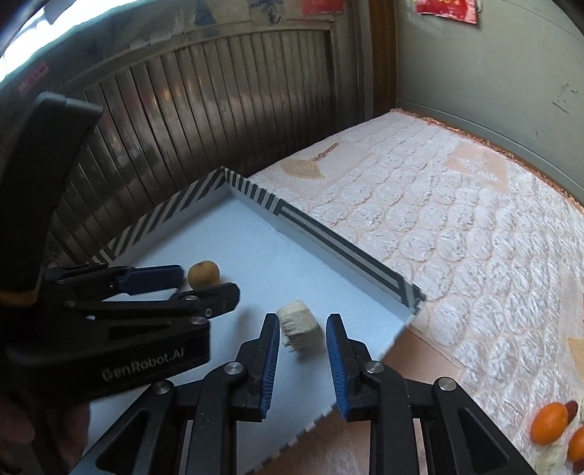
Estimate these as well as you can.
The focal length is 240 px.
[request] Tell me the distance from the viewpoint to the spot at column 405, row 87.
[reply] 53.6 cm.
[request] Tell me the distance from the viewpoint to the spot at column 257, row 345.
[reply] 9.0 cm.
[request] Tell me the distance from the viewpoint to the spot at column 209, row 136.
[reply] 34.2 cm.
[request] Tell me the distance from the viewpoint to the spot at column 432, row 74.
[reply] 45.2 cm.
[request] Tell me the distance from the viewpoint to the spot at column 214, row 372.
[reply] 7.0 cm.
